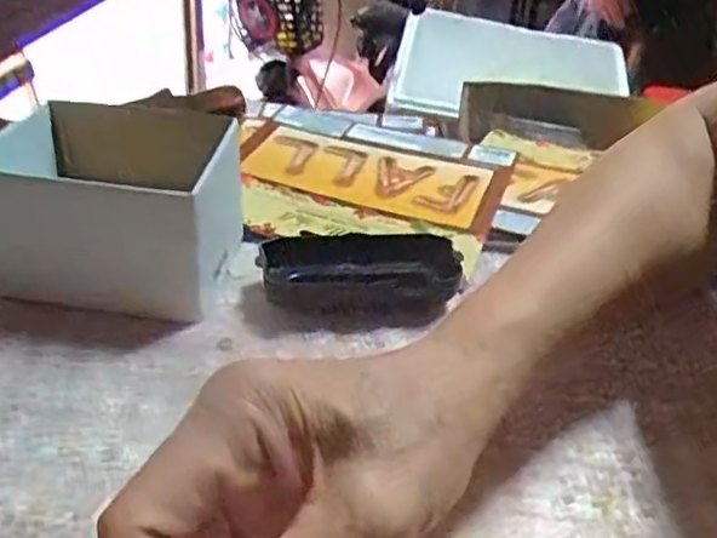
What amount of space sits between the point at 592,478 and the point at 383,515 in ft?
0.490

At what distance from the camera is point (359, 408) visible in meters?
0.212

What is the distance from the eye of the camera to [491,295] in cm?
28.6

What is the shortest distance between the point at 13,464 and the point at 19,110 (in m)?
1.398

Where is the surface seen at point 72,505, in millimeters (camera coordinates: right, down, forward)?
(-113, 93, 284)

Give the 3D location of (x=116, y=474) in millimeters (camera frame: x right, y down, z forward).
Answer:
(-100, 85, 298)

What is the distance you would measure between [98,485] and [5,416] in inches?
2.45

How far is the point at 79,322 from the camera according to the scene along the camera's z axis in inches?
14.52

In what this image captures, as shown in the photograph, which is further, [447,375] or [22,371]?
[22,371]

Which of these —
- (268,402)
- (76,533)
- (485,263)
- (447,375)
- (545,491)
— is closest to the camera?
(268,402)

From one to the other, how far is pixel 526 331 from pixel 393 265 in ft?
0.545

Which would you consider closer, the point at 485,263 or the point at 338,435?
the point at 338,435

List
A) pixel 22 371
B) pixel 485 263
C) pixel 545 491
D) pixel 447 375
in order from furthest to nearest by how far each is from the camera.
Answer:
pixel 485 263
pixel 22 371
pixel 545 491
pixel 447 375

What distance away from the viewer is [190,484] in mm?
192

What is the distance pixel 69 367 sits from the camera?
0.348 metres

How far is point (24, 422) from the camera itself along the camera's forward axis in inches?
12.57

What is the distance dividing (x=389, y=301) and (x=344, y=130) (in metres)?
0.196

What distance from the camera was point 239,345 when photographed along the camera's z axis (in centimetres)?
36.4

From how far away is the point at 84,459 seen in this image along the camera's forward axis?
0.303 m

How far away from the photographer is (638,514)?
298 mm

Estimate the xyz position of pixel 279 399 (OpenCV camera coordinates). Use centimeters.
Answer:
(-2.3, 3.7, 20.7)

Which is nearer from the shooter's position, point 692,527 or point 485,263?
point 692,527

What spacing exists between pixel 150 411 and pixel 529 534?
0.172m
